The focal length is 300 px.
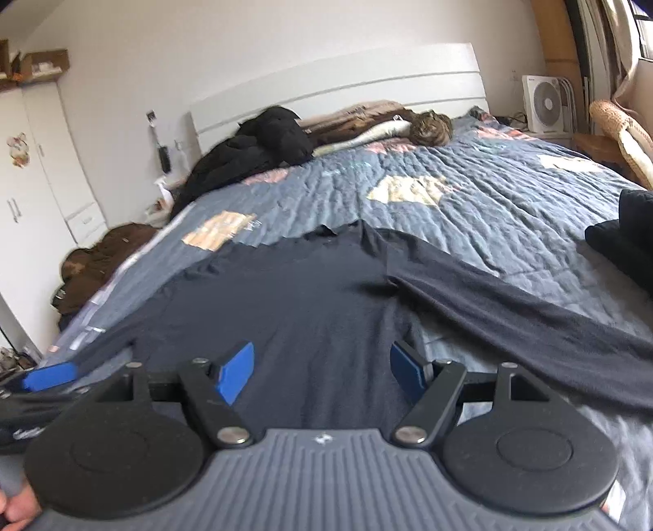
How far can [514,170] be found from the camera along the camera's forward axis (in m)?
0.664

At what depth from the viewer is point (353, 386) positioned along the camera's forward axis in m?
0.296

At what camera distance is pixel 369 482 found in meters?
0.042

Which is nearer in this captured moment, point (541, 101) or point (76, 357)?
point (76, 357)

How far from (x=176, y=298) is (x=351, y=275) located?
32.8 centimetres

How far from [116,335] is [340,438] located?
564mm

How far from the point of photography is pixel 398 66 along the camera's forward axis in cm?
133.3

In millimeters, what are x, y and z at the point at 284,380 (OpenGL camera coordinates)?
(-42, -119, -325)

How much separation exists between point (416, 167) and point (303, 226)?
0.441 metres

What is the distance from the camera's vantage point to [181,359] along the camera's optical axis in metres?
0.385

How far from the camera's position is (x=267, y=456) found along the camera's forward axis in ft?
0.161

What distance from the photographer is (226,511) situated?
0.114 ft

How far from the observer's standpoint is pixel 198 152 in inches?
66.97

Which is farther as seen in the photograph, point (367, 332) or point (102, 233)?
point (102, 233)

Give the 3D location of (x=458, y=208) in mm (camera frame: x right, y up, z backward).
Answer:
(283, 137, -580)

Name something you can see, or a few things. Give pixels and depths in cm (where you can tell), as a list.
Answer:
- fan [545,102]: 111.9 cm
- dark knitted garment [625,241]

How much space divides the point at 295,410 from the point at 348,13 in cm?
184.5

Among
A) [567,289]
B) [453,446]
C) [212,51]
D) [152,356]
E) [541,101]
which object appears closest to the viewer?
[453,446]
